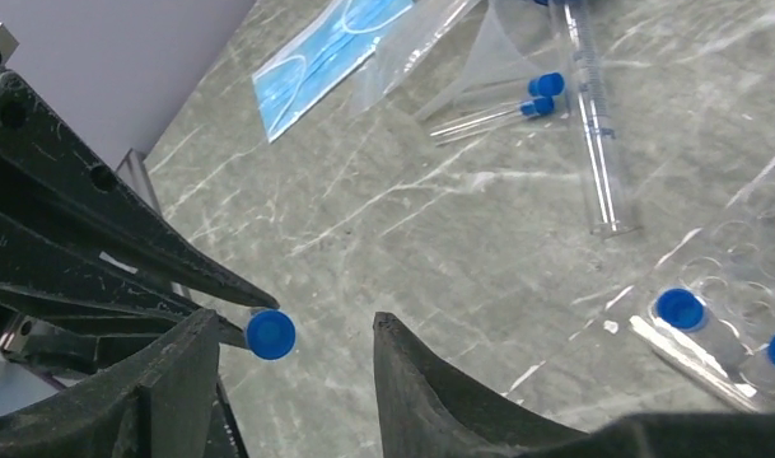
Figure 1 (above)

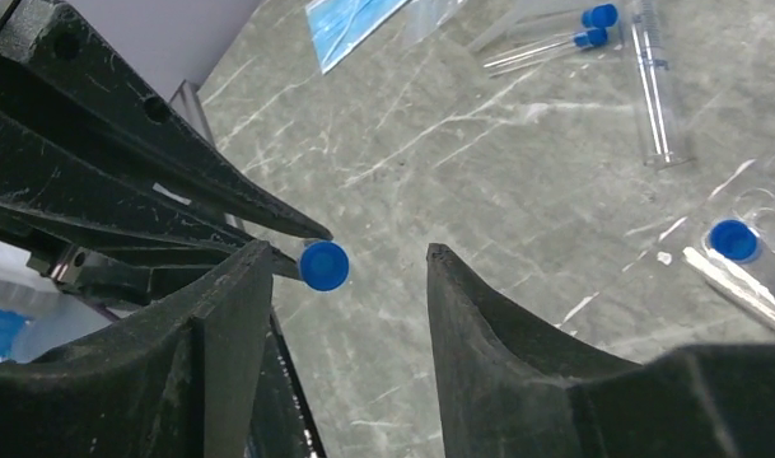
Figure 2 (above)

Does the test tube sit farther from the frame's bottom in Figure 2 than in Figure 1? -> Yes
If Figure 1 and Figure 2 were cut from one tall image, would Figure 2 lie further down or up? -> Down
